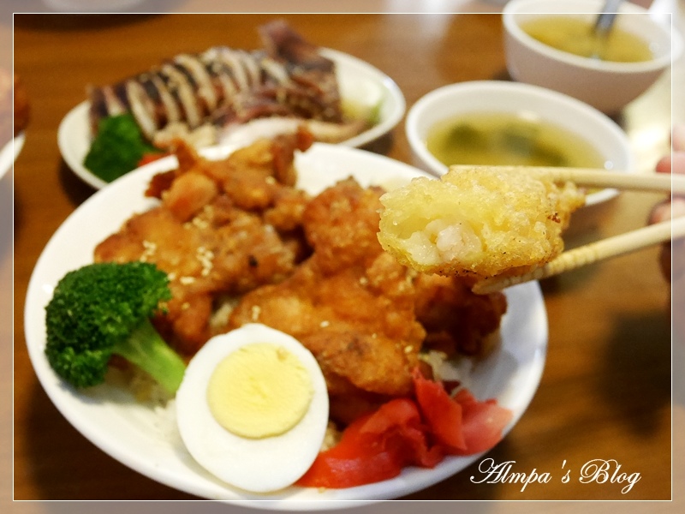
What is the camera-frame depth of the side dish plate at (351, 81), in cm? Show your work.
Edge pixels: (58, 144), (401, 89)
Physical span across the line of sight ≈ 24.3 cm
Apparent span = √((401 − 58)² + (144 − 89)²) = 347 px
Focal length ≈ 470 px
Distance from the camera = focal length × physical span / apparent span = 470 × 24.3 / 347 = 32.9 cm
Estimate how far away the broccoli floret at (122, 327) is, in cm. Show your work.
Edge pixels: (47, 360), (183, 360)
Physical span across the line of sight ≈ 5.0 cm
Apparent span = 183 − 47 = 136 px
Distance from the camera = focal length × physical span / apparent span = 470 × 5.0 / 136 = 17.3 cm
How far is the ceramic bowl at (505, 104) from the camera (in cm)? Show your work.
Edge pixels: (405, 132), (619, 126)
Physical span across the line of sight ≈ 12.6 cm
Apparent span = √((619 − 405)² + (132 − 126)²) = 214 px
Distance from the camera = focal length × physical span / apparent span = 470 × 12.6 / 214 = 27.7 cm
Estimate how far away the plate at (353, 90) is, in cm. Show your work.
Edge pixels: (57, 143), (401, 90)
Physical span across the line of sight ≈ 24.4 cm
Apparent span = √((401 − 57)² + (143 − 90)²) = 348 px
Distance from the camera = focal length × physical span / apparent span = 470 × 24.4 / 348 = 33.0 cm
